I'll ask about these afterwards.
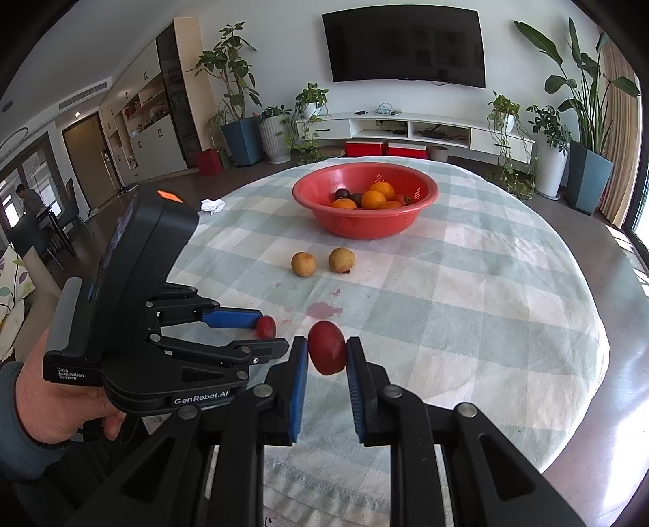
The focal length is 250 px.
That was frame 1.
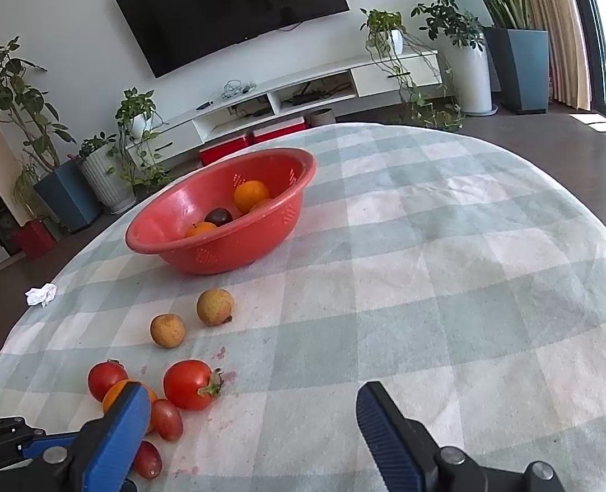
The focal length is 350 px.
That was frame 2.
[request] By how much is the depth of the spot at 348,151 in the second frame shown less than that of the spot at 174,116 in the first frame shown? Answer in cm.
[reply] 187.8 cm.
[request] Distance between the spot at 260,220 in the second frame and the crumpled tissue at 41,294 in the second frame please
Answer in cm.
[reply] Around 35.0 cm.
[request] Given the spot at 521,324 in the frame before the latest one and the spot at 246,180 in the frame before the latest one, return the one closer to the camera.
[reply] The spot at 521,324 in the frame before the latest one.
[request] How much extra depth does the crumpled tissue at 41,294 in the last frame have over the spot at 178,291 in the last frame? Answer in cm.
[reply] Around 6.6 cm.
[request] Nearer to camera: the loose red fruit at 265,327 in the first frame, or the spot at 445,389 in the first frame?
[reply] The spot at 445,389 in the first frame.
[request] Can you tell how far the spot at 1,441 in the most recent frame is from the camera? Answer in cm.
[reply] Around 12.2 cm.
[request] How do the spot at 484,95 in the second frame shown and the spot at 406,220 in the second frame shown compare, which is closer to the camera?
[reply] The spot at 406,220 in the second frame shown.
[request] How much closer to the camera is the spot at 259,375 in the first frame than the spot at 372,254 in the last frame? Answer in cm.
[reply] 7.3 cm.
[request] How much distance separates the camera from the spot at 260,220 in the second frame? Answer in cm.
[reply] Around 26.1 cm.
